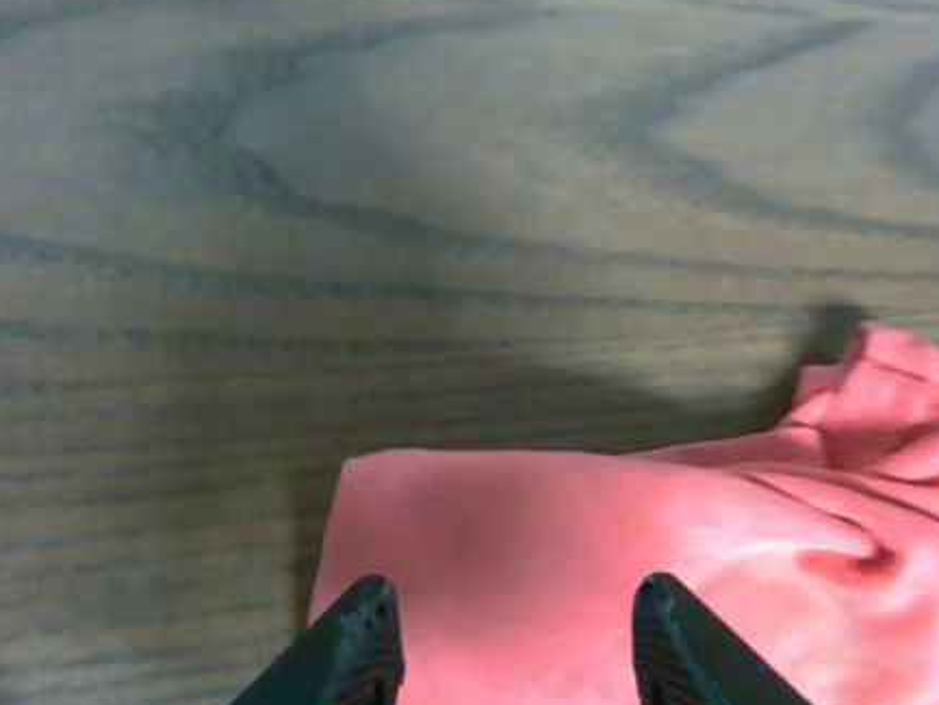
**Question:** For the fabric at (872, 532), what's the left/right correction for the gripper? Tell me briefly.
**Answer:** Roughly 8 cm to the right.

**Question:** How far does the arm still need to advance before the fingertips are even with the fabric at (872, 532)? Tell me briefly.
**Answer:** Roughly 5 cm ahead of the tips.

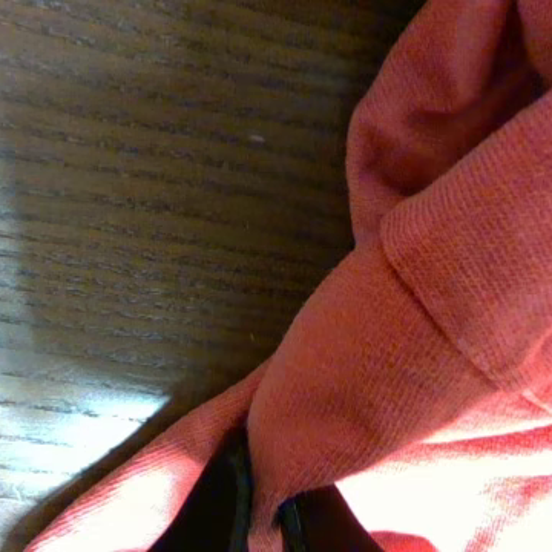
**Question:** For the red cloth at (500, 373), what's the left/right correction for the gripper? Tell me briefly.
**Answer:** Roughly 4 cm to the right.

